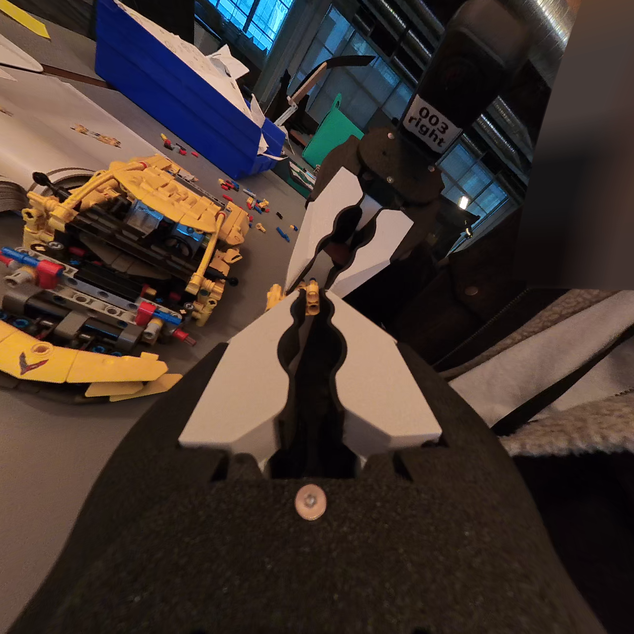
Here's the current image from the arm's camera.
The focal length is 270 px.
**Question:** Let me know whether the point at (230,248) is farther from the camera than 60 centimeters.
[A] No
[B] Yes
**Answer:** A

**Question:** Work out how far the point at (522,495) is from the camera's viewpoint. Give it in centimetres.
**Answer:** 5 centimeters

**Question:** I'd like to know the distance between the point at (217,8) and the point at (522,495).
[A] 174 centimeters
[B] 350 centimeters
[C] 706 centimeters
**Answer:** C

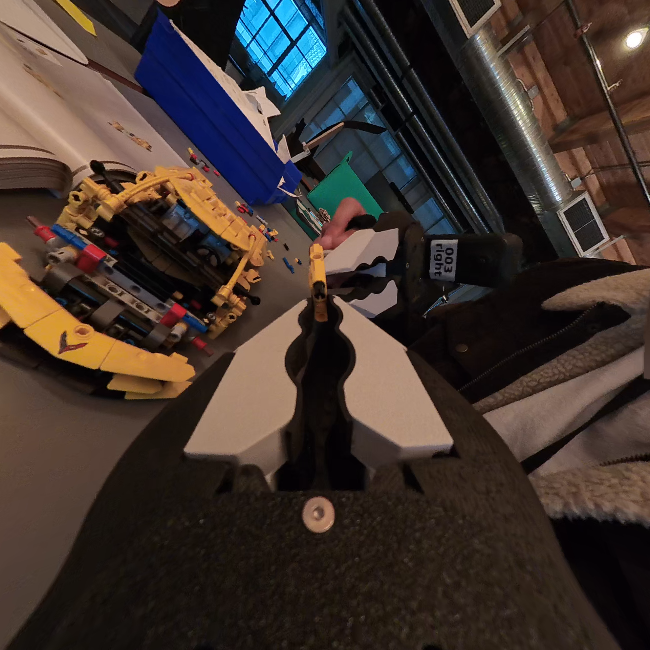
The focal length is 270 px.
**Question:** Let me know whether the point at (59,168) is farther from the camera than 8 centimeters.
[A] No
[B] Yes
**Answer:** B

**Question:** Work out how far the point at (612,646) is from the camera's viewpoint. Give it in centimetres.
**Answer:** 4 centimeters

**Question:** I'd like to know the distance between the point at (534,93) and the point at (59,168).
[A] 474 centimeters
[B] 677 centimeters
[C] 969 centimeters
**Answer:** A

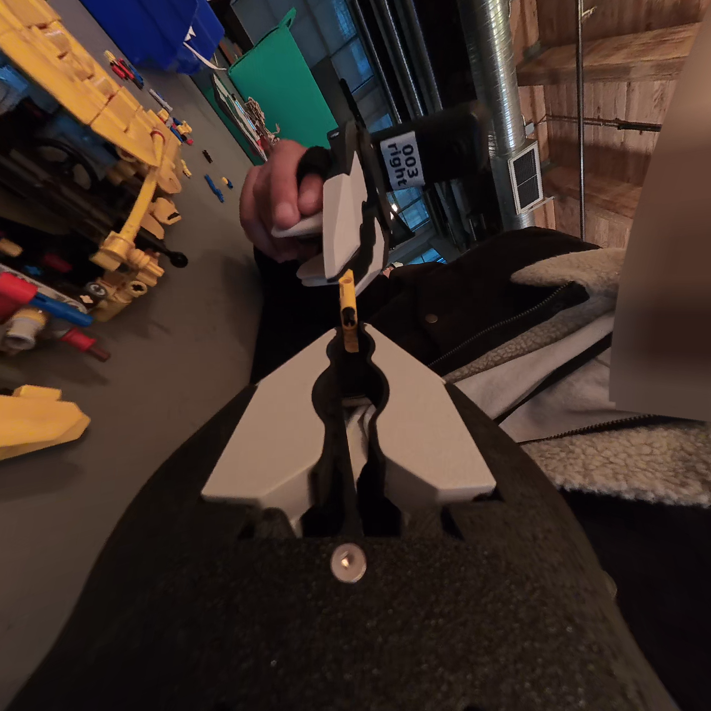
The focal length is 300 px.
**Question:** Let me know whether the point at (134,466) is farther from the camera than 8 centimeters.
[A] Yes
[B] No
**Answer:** A

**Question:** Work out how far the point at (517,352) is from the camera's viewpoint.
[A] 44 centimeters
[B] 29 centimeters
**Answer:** B

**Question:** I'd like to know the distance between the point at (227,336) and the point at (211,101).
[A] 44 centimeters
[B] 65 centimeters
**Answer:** B

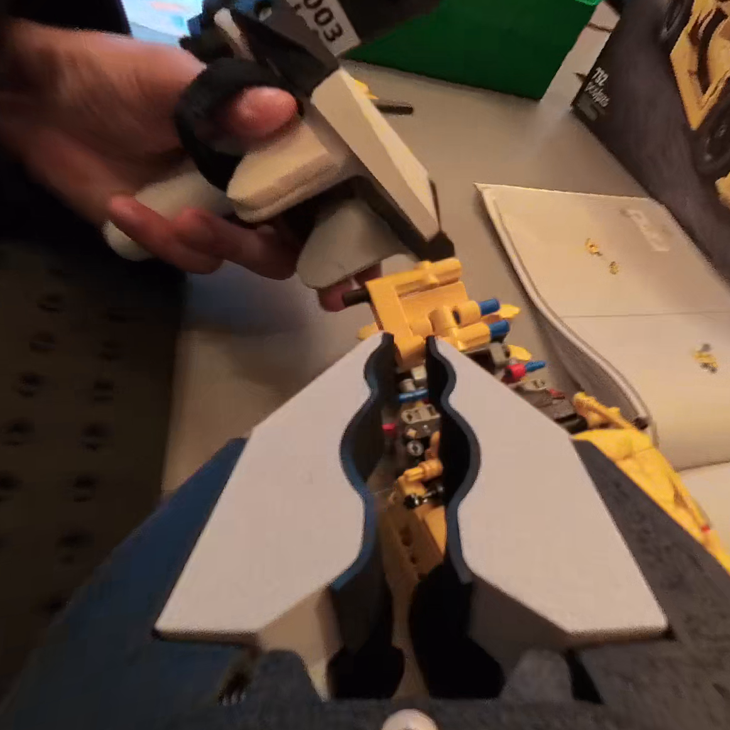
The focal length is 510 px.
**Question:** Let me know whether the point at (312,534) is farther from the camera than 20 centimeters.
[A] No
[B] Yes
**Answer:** A

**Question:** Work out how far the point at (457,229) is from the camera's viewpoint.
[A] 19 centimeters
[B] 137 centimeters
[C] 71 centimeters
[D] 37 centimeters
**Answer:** D

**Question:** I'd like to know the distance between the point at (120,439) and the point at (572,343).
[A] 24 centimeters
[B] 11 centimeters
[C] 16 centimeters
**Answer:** A

